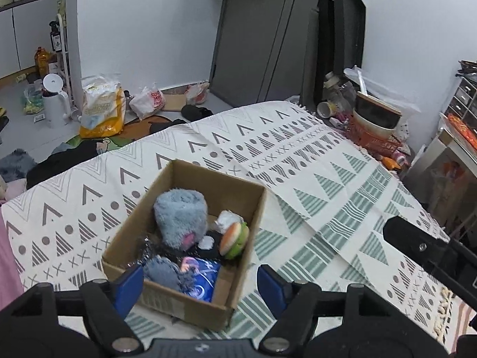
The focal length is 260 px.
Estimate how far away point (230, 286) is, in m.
0.343
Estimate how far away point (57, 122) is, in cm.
120.8
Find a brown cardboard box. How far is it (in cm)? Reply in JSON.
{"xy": [224, 191], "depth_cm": 38.6}
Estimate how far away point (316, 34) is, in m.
0.655
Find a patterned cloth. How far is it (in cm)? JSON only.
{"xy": [331, 199], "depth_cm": 48.6}
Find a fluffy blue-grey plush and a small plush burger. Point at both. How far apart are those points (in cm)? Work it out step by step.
Fluffy blue-grey plush: pixel (179, 210), depth: about 33.3 cm
Small plush burger: pixel (233, 241), depth: about 33.1 cm
Gap across the image: about 8.1 cm
Depth gap = 33.3 - 33.1 = 0.2 cm
Distance = sqrt(gap across the image^2 + depth gap^2) = sqrt(8.1^2 + 0.2^2) = 8.1 cm
